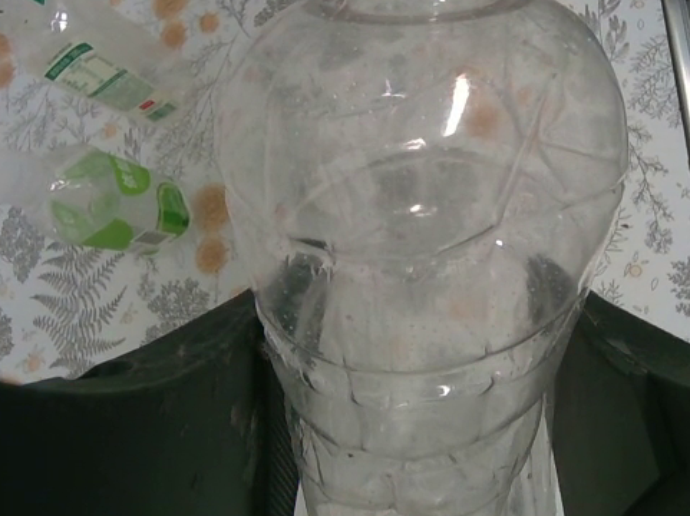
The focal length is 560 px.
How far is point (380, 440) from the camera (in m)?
0.080
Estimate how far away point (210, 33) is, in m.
0.513
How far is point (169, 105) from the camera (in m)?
0.478
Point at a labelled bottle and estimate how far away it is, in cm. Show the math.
Position in the image: (86, 197)
Edge pixels: (66, 242), (99, 151)
Size in the image = sqrt((99 - 66)**2 + (242 - 151)**2) = 97 px
Real size ~ 6.5 cm
Depth = focal length * real size / size in the image = 560 * 6.5 / 97 = 37.5 cm
